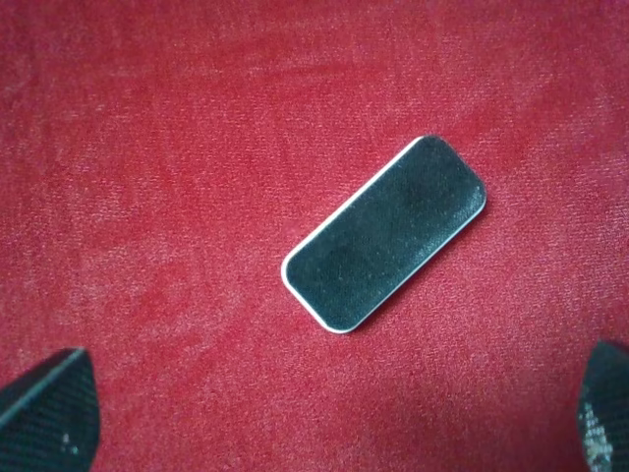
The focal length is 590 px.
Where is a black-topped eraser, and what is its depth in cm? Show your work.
Pixel: (425, 196)
Opposite edges: (305, 306), (462, 162)
Span in the image = √((462 - 305)² + (306 - 162)²) = 213 px
Actual span ≈ 12.4 cm
Distance = focal length × actual span / span in the image = 590 × 12.4 / 213 = 34.3 cm
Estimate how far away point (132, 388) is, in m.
0.10
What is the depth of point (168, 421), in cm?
36.4
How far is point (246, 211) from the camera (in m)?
0.37
